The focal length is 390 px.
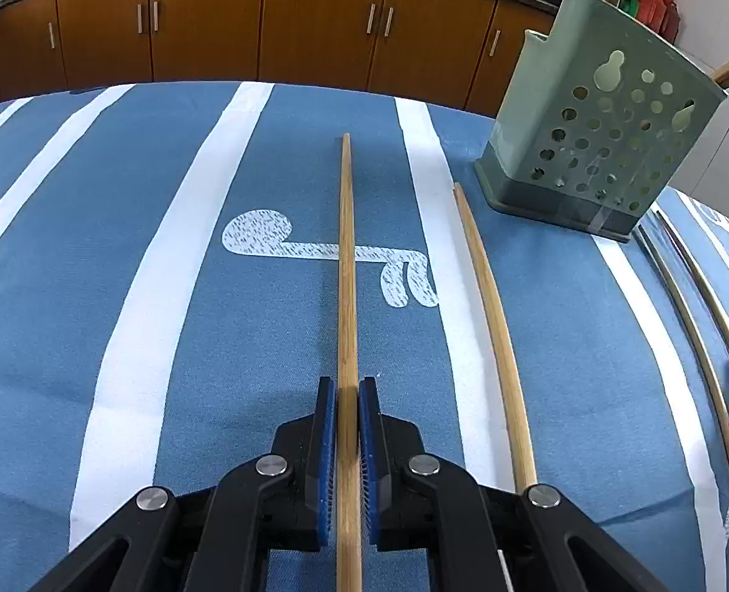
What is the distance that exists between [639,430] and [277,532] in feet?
0.542

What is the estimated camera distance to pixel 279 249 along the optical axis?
0.167m

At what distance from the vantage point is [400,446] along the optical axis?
3.36 inches

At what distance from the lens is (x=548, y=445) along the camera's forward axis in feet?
0.425

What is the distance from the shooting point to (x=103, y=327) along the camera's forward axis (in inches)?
4.89

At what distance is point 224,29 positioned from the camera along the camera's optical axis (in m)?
0.949

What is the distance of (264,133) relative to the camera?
9.03 inches

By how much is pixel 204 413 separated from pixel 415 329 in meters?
0.086

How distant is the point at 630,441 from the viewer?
0.135 meters

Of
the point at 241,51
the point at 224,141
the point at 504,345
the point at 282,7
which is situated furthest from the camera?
the point at 241,51

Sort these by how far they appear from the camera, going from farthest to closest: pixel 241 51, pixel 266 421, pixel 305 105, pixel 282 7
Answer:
pixel 241 51, pixel 282 7, pixel 305 105, pixel 266 421

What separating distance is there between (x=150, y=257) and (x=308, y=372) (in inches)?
3.45

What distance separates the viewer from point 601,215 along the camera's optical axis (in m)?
0.222

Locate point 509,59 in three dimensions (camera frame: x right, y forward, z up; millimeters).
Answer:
(526, 1119, 836)

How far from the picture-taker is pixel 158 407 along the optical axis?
0.112 m

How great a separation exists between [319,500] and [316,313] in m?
0.089

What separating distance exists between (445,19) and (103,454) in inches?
53.45

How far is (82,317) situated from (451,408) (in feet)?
0.484

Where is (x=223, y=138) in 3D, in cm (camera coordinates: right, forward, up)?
(-8.8, 21.8, 9.9)

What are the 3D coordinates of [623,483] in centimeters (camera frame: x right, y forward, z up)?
(11.0, 12.2, -7.9)

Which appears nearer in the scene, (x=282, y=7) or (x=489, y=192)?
(x=489, y=192)

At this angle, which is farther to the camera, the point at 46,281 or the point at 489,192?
the point at 489,192

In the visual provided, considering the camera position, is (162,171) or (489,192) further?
(489,192)
